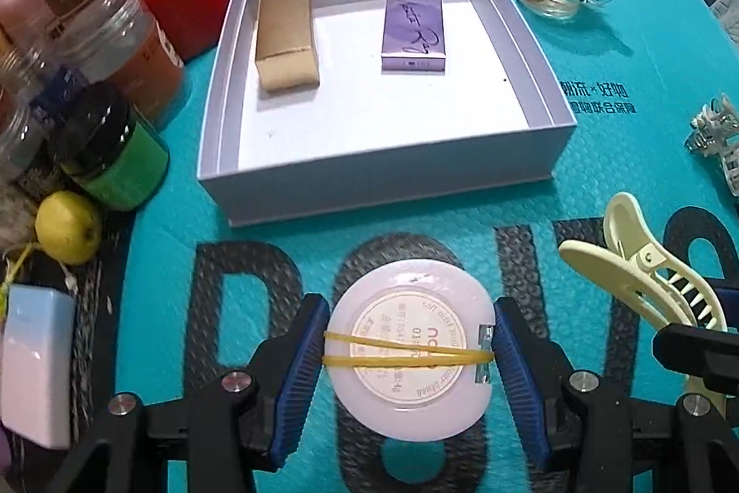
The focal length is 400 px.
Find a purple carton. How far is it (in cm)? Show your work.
Pixel: (414, 34)
Edges: (382, 34), (444, 34)
Apparent size = 444 − 382 = 62 px
Actual size ≈ 5.0 cm
Depth = focal length × actual size ÷ apparent size = 400 × 5.0 ÷ 62 = 32.3 cm
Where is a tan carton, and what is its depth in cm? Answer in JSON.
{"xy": [285, 34], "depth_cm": 27.3}
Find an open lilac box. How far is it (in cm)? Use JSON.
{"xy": [531, 48], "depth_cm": 25.6}
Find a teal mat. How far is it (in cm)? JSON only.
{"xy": [635, 72], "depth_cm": 31.6}
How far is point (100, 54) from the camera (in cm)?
20.8
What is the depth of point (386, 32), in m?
0.305
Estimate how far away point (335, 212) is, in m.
0.251
